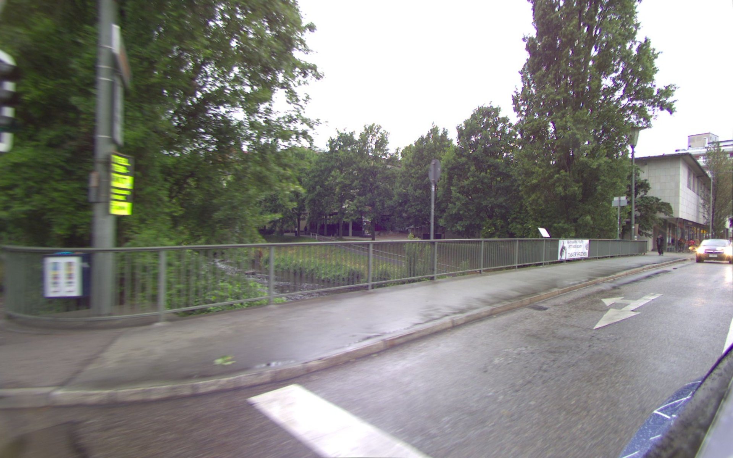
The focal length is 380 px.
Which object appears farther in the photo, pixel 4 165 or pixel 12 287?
pixel 4 165

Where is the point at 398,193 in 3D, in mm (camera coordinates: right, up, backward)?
(3860, 3137, -39862)

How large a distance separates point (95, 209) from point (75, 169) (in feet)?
6.56

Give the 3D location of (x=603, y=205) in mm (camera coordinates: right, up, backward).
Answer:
(18094, 1357, -28386)

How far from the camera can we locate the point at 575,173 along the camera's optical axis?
29.6 m

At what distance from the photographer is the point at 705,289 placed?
381 inches

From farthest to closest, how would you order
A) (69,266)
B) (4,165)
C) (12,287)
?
(4,165) → (12,287) → (69,266)

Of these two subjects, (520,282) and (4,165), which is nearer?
(4,165)

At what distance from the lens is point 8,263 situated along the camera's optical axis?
16.7 ft

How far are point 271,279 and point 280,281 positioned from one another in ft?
0.59

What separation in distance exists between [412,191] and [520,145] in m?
11.0

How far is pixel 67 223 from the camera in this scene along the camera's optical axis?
6.53 meters

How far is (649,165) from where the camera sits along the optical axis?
131 ft

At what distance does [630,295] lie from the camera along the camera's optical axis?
860cm

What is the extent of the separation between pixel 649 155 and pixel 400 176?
25.8 metres

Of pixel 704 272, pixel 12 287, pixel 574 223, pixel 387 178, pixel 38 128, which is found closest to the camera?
pixel 12 287

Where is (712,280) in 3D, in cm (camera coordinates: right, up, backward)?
(1103, -169, -1192)

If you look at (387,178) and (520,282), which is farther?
(387,178)

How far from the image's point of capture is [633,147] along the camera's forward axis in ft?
89.3

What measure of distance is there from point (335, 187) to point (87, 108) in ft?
137

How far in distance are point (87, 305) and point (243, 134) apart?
5.03 metres

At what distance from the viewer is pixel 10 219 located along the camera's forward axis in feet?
22.0

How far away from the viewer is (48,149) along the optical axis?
634cm
